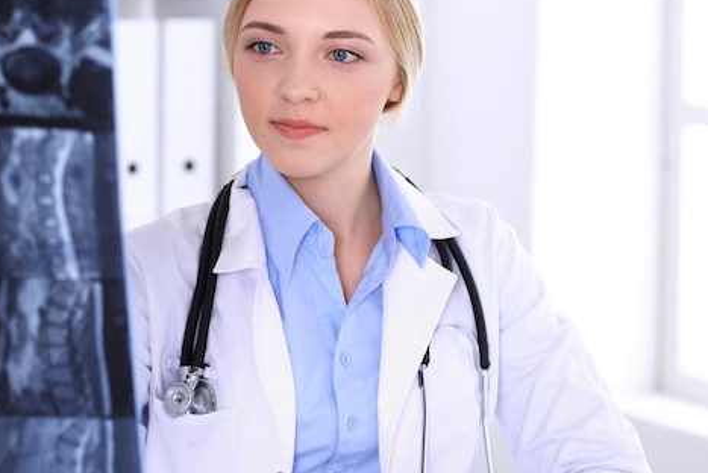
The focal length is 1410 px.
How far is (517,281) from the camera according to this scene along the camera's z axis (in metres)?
1.61

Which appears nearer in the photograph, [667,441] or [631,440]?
[631,440]

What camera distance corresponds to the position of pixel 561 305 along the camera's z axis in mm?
2693

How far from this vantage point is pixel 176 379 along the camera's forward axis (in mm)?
1414

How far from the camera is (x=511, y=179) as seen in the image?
2717 millimetres

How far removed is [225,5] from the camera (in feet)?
8.47

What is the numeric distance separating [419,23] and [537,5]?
3.74 feet

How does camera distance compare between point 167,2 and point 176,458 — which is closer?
point 176,458

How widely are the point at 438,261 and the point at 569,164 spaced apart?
1.16 m

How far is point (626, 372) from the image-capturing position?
279 centimetres

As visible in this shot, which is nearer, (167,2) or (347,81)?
(347,81)

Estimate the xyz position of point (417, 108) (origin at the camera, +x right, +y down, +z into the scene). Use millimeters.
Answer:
(131, -264, 2925)

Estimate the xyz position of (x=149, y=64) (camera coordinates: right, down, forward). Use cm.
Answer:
(-35, -30, 244)

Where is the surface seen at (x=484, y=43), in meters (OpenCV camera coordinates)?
(0.25, -0.38, 2.76)

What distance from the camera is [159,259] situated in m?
1.46

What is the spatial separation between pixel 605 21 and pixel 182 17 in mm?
793

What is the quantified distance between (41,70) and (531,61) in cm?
189

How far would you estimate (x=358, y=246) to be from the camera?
1.56 meters

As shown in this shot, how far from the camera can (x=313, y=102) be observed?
1.39 metres

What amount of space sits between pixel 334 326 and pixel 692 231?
145 centimetres

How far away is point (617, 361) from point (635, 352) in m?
0.06
